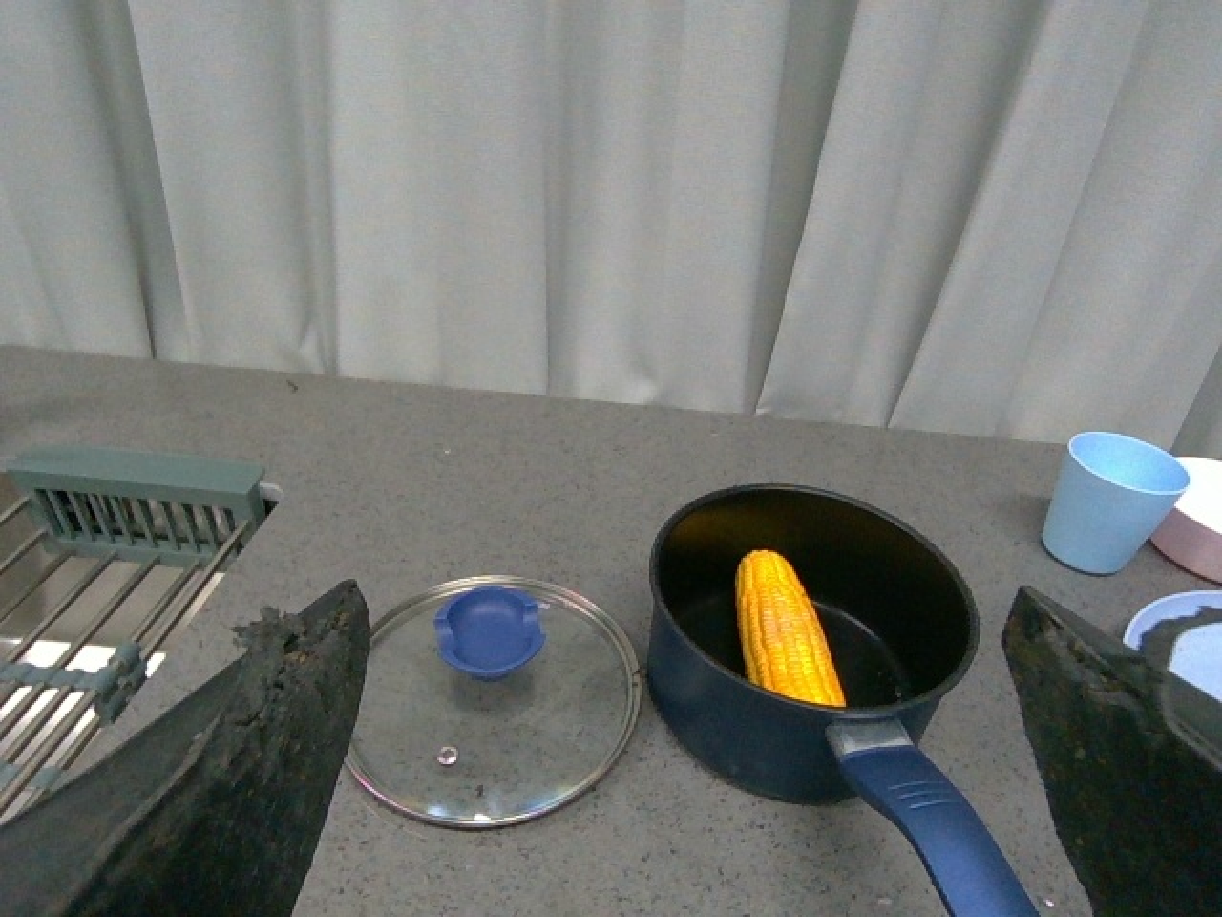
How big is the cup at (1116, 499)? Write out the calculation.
True size ≈ 10.4 cm
Opposite edges: (1092, 572), (1136, 440)
Apparent size = sqrt((1136 - 1092)^2 + (572 - 440)^2) = 139 px
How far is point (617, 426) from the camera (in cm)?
68.5
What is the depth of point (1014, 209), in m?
0.583
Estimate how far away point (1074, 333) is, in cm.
65.7
